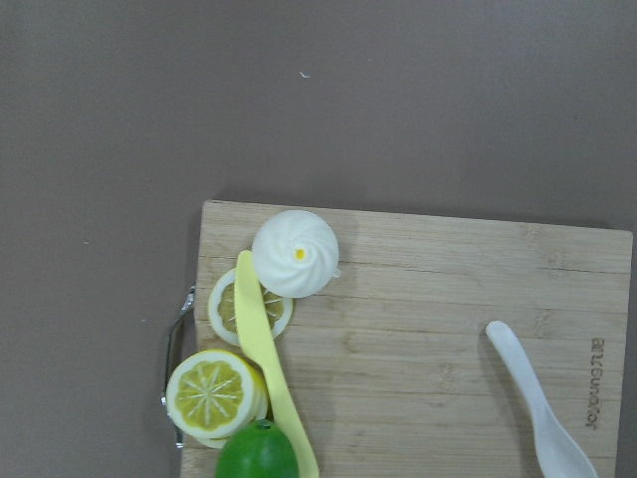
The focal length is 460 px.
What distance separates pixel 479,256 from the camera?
35.0 centimetres
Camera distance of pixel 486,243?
35.0 centimetres
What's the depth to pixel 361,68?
35.3 centimetres
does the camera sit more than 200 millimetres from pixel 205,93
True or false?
True
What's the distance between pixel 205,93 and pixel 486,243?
23.8 centimetres
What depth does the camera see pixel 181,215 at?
34.1 centimetres
